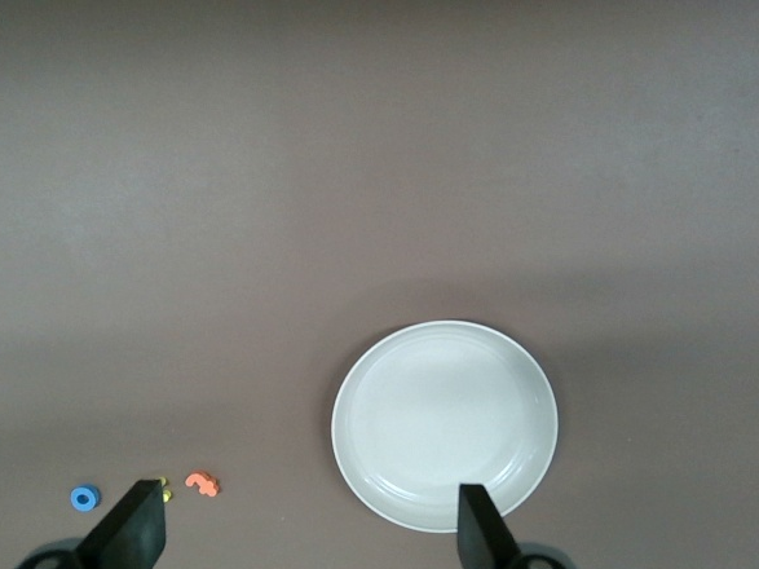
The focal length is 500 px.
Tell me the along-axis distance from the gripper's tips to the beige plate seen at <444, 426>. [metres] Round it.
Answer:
0.29 m
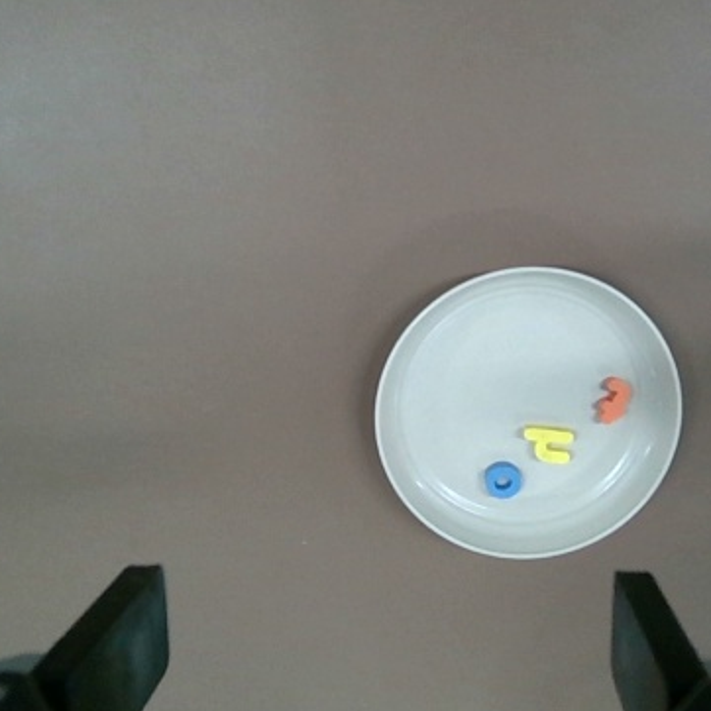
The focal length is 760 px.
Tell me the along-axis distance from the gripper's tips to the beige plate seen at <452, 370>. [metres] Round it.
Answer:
0.34 m
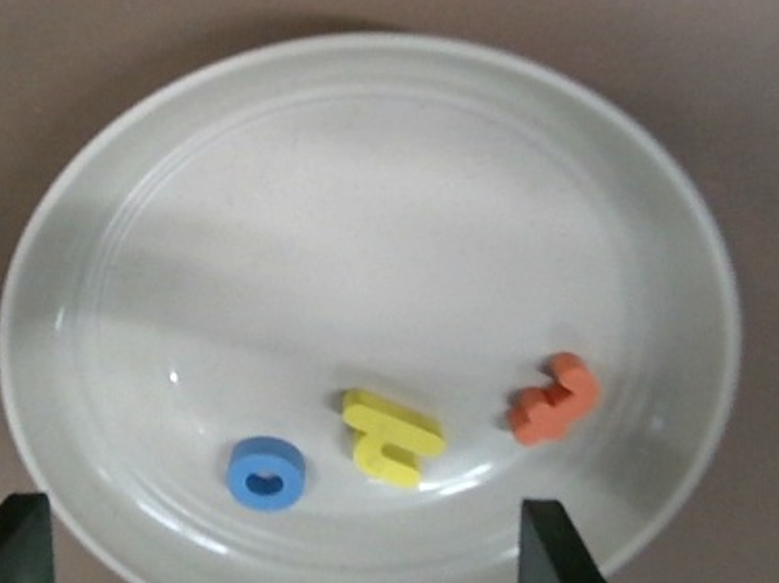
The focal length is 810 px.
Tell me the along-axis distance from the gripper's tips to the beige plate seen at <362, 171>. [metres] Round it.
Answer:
0.06 m
